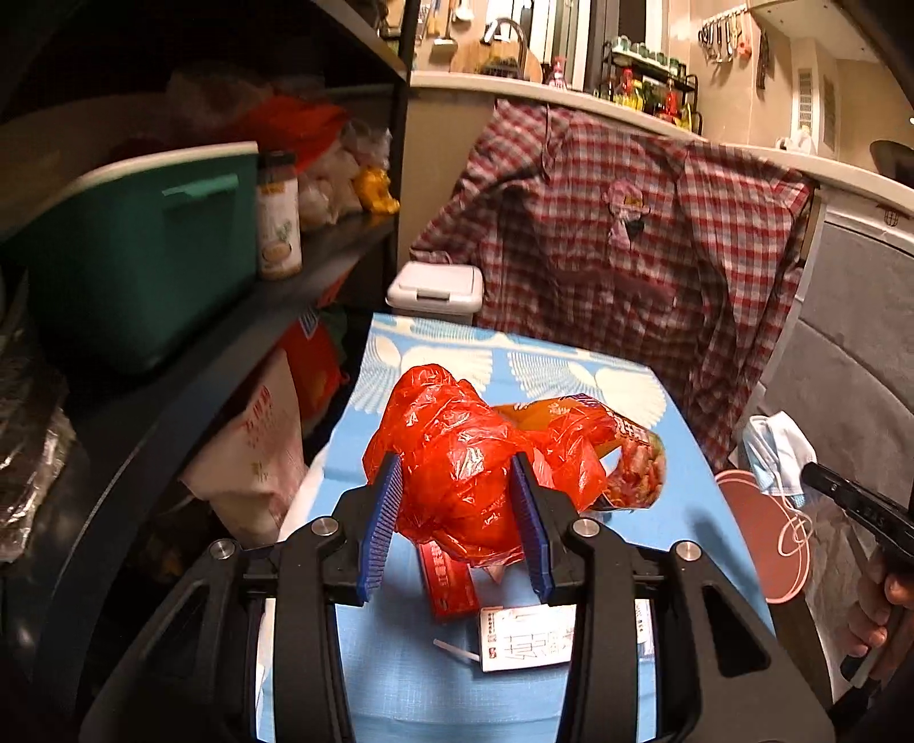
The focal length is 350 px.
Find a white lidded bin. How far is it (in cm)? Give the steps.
Location: (437, 286)
Edge pixels: (393, 281), (483, 297)
Size in the image = √((483 − 393)² + (297 − 281)²) = 91 px
Actual size ≈ 18.8 cm
Depth = focal length × actual size / size in the image = 350 × 18.8 / 91 = 72.3 cm
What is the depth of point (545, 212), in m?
0.709
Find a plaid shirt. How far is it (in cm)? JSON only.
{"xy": [617, 240], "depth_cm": 67.6}
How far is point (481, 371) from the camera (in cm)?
49.0
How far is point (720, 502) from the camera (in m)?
0.313
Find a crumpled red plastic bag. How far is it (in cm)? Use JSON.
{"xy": [457, 458], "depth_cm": 11.3}
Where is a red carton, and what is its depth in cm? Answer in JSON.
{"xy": [446, 589], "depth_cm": 22.3}
